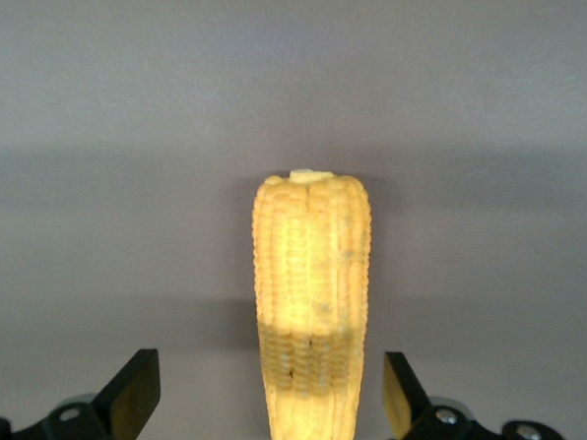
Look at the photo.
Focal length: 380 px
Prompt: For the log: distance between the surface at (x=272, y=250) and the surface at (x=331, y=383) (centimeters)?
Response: Approximately 6.5 cm.

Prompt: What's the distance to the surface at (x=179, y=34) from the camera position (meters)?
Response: Approximately 0.177 m.

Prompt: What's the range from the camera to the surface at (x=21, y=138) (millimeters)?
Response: Approximately 192 mm.

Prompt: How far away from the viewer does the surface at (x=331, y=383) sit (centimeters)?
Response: Approximately 16.6 cm.

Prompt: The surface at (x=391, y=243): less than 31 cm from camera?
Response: Yes.

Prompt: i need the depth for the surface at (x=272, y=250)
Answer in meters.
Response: Approximately 0.156 m.

